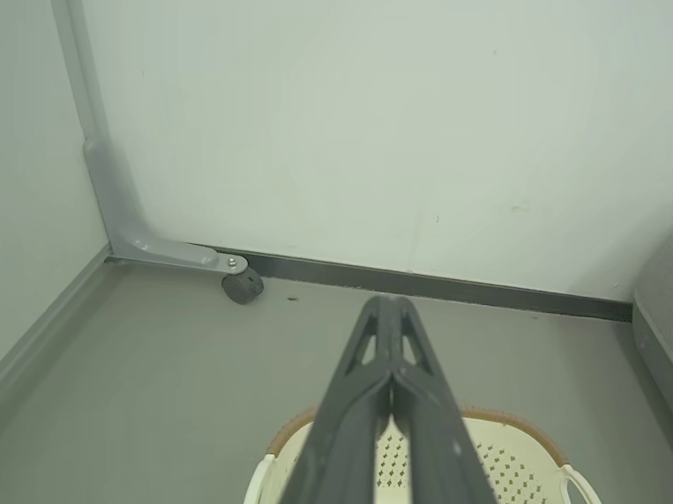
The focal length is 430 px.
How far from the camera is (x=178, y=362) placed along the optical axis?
0.640 m

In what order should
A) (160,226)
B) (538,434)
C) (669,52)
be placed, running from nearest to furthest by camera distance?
1. (538,434)
2. (669,52)
3. (160,226)

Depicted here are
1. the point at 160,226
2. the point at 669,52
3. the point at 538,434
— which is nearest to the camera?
the point at 538,434

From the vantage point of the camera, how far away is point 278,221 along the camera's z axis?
746 mm

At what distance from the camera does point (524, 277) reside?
2.500 feet

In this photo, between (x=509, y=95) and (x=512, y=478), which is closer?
(x=512, y=478)

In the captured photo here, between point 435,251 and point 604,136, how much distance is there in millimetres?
312

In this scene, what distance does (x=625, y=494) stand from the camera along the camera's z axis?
51.3cm

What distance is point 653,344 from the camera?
0.618 meters

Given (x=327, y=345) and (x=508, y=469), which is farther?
(x=327, y=345)

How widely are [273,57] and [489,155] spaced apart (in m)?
0.330

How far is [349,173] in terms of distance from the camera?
681mm

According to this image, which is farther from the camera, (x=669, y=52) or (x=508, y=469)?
(x=669, y=52)

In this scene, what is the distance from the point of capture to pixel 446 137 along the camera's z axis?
0.632 m

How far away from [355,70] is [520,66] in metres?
0.219

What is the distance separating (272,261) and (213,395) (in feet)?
0.886

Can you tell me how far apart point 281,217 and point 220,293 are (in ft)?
0.562

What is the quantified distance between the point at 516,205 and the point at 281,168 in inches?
14.84

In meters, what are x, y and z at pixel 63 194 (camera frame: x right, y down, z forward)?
(-0.358, -0.074, 0.609)

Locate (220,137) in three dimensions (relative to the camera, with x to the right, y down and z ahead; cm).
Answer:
(-16.7, -16.6, 67.1)

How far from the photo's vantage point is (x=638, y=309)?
26.04 inches

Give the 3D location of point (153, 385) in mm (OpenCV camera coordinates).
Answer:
(-251, 185, 605)

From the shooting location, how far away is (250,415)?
1.897 feet
